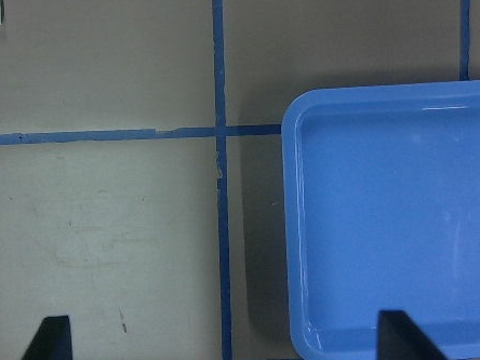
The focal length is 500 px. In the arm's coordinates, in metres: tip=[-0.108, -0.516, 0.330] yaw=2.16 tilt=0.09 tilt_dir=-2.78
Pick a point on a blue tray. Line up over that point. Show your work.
Blue tray: pixel (405, 174)
Where the gripper would land: (189, 194)
Offset right in the picture ≈ 0.215 m
Offset up in the picture ≈ 0.015 m
Picture right, in the arm's axes = (cos(yaw), sin(yaw)) = (cos(2.16), sin(2.16)) = (-0.556, 0.831)
Picture up, in the arm's axes = (-sin(yaw), cos(yaw)) = (-0.831, -0.556)
Move = offset right * picture right + offset up * picture up = 0.215 * (-0.556, 0.831) + 0.015 * (-0.831, -0.556) = (-0.132, 0.170) m
Goal = tip + move = (-0.108, -0.516) + (-0.132, 0.170) = (-0.240, -0.346) m
Length of the move = sqrt((-0.132)^2 + 0.170^2) = 0.215 m
Already lined up (within 0.02 m)? 0.215 >= 0.02, so no
